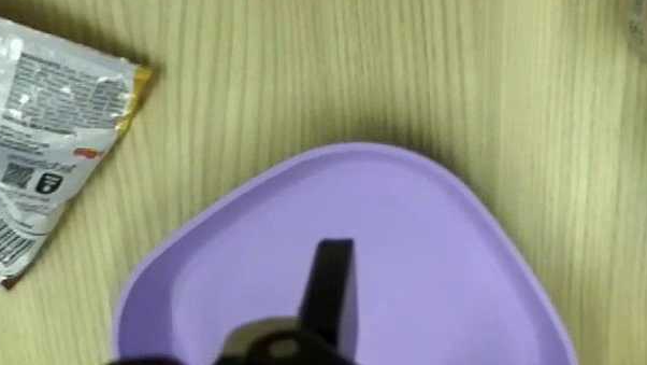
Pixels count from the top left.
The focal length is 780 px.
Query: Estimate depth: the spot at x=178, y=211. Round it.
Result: 37 cm from the camera.
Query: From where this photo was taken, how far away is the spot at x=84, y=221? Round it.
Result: I'd say 38 cm.
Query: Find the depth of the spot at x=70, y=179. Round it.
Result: Somewhere near 35 cm.
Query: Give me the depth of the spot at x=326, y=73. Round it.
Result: I'd estimate 34 cm.
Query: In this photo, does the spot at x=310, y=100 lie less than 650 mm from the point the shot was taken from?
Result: Yes
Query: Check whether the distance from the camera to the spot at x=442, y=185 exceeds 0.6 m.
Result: No
